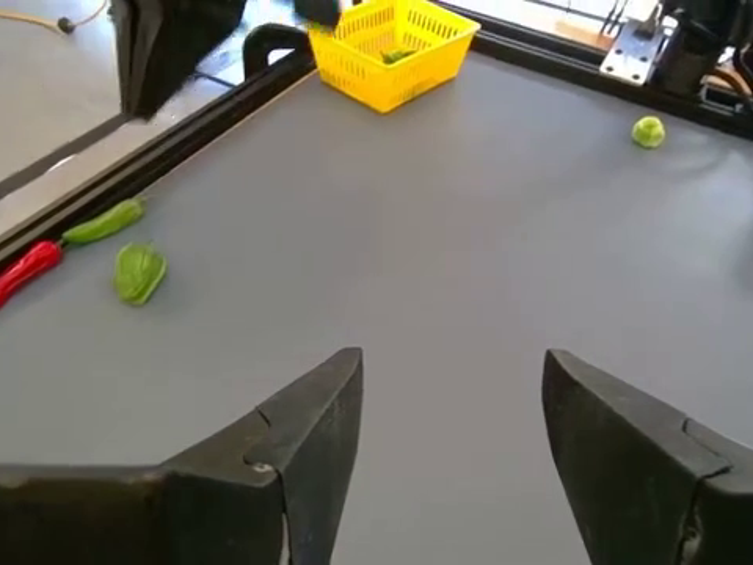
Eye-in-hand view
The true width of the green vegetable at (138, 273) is 1 in.
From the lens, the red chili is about 13 in away.
